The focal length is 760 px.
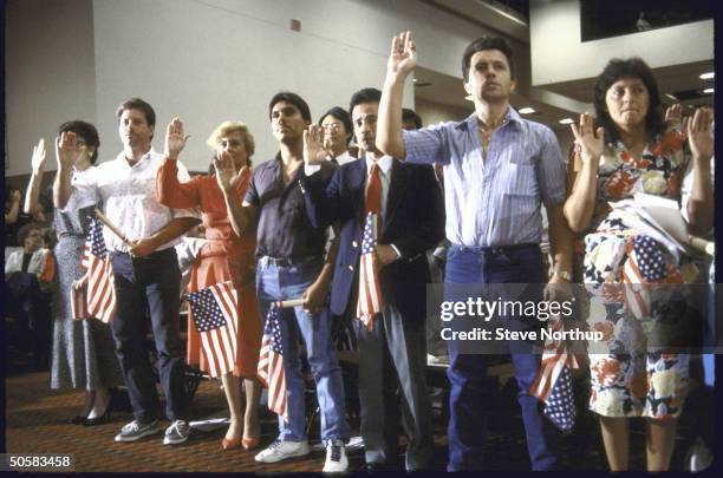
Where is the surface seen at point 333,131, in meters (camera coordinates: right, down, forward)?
(-0.13, -0.50, 3.54)

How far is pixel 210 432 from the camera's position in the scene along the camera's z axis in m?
3.75

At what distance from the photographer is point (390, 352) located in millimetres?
2826

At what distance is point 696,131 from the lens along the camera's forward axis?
2201 millimetres

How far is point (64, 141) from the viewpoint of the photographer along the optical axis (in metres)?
3.76

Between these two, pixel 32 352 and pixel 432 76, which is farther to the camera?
pixel 32 352

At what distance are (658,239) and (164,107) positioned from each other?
326 cm

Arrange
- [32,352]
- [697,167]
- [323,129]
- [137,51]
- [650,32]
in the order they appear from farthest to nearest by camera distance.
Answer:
[32,352]
[137,51]
[323,129]
[650,32]
[697,167]

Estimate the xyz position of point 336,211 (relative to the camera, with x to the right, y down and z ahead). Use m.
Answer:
(-0.10, -0.11, 2.96)

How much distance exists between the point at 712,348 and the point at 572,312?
428 mm

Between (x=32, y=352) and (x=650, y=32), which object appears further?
(x=32, y=352)

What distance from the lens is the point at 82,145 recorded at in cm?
394

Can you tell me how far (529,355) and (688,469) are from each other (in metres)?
0.60

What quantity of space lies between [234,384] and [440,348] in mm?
951

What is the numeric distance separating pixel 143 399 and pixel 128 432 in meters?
0.17

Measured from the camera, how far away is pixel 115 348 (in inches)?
159

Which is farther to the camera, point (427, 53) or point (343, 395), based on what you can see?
point (427, 53)

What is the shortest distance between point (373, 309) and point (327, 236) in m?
0.60

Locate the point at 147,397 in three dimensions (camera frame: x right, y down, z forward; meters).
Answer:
(-1.04, 0.77, 3.70)

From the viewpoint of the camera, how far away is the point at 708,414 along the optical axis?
2.32m

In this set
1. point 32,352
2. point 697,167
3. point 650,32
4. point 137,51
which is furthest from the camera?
point 32,352

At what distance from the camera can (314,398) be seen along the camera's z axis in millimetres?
3682

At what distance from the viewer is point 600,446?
316 cm
